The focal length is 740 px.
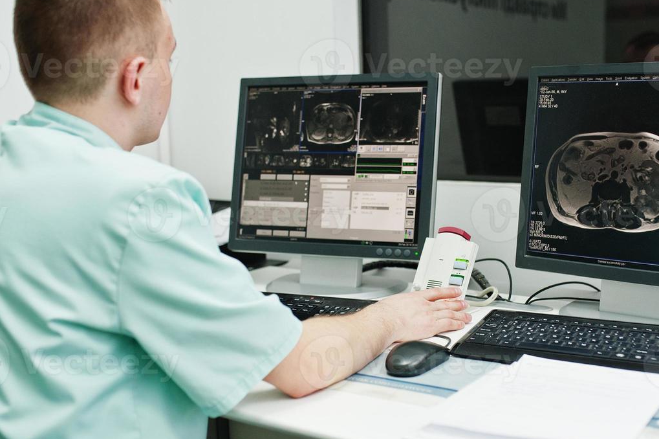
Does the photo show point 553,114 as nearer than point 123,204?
No

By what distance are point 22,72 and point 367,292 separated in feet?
2.85

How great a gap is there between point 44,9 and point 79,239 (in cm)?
35

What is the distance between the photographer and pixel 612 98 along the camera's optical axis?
1360 mm

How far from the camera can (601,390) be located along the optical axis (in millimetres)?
993

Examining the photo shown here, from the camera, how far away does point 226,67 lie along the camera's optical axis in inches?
89.6

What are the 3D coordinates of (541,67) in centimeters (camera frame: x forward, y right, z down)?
(145, 42, -30)

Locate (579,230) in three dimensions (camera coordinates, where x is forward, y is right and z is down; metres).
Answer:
(1.40, 0.49, 0.02)

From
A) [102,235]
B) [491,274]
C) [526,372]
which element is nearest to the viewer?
[102,235]

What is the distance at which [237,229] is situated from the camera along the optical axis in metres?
1.79

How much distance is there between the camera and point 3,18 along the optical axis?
1967 mm

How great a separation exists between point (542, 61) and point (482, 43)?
0.18m

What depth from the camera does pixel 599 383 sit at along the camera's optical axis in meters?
1.02

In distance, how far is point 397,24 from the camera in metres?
2.18

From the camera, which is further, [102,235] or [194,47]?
[194,47]

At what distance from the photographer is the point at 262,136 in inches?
69.4

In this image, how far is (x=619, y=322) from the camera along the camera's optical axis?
1.26m

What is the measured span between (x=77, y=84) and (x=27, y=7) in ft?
0.42

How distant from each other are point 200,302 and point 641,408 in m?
0.58

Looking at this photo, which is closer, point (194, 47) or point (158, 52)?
point (158, 52)

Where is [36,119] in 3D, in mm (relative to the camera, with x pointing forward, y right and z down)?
(1045, -404, -138)

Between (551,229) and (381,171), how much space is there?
1.31 ft

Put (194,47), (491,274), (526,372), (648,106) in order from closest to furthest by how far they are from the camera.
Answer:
(526,372) < (648,106) < (491,274) < (194,47)
